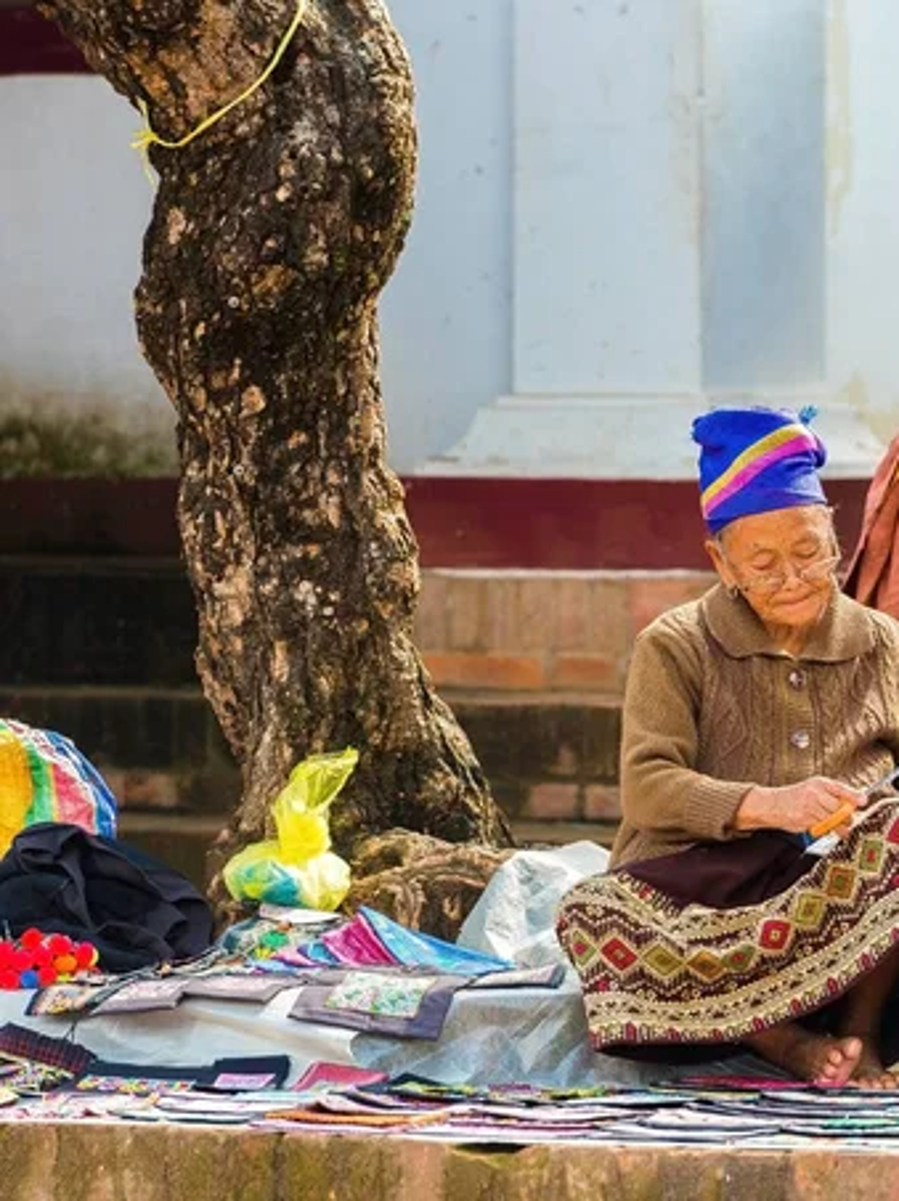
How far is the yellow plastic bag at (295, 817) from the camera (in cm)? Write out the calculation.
Edges: (313, 755), (313, 911)
Real span ≈ 32.2 cm
Span in the image = 911 - 755 = 156 px
Focal length ≈ 7010 px
Distance from the camera = focal length × real span / span in the image = 7010 × 32.2 / 156 = 1446.9 cm
